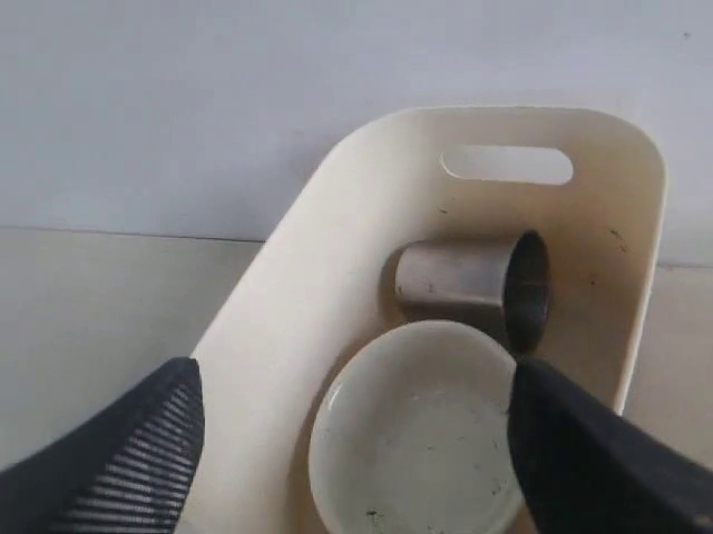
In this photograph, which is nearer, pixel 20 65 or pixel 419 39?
pixel 419 39

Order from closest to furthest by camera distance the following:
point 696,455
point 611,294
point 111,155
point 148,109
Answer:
point 696,455 → point 611,294 → point 148,109 → point 111,155

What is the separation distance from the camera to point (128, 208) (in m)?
0.54

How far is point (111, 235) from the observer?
1.944ft

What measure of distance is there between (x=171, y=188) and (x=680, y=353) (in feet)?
1.32

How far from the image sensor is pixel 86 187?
1.730 feet

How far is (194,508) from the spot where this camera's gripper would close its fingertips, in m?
0.13

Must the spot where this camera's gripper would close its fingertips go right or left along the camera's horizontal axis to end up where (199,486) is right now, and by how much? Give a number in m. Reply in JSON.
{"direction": "left", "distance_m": 0.065}

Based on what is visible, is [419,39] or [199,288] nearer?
[419,39]

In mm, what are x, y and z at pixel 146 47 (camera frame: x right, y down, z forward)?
(-134, -128, 357)

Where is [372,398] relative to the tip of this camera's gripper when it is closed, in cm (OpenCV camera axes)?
(1.0, 6.1, 21.7)

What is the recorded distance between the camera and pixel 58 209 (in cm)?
58.6

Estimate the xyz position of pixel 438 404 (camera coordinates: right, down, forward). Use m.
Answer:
(0.051, 0.097, 0.336)

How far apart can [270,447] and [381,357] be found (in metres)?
0.09

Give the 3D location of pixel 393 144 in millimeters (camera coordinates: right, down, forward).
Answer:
(24, -60, 327)

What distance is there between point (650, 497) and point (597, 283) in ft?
0.99

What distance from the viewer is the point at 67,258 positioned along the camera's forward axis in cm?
59.3

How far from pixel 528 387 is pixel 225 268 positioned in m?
0.42

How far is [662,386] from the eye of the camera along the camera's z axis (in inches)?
12.41

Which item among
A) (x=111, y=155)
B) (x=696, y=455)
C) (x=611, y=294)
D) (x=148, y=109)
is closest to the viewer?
(x=696, y=455)

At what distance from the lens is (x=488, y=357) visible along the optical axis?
0.32 m

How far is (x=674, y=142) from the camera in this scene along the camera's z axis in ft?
0.97

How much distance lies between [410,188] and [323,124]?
0.07 meters

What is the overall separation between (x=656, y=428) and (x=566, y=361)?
5.8cm

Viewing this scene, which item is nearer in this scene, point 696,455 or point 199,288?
point 696,455

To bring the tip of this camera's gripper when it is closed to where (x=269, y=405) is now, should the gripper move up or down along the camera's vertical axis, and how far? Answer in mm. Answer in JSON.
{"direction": "down", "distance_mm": 49}

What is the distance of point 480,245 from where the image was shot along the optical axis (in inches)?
13.22
